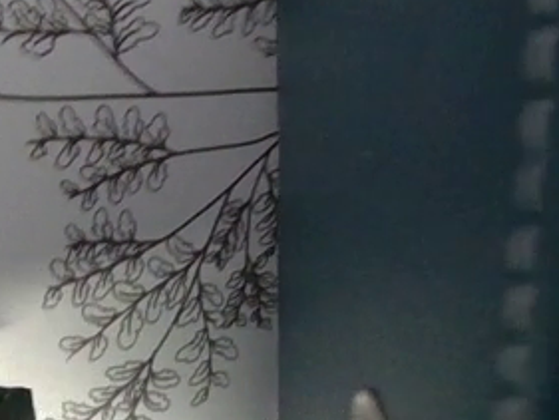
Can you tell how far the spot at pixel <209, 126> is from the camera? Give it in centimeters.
11.5 cm or so.
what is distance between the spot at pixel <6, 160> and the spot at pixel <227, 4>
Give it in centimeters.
It comes to 3.5 cm.
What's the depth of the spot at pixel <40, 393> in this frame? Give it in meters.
It's 0.116 m away.
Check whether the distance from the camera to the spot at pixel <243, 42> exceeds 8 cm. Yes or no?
yes
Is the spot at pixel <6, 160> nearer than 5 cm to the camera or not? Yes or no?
no
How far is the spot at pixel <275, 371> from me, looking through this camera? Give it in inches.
5.2 in.
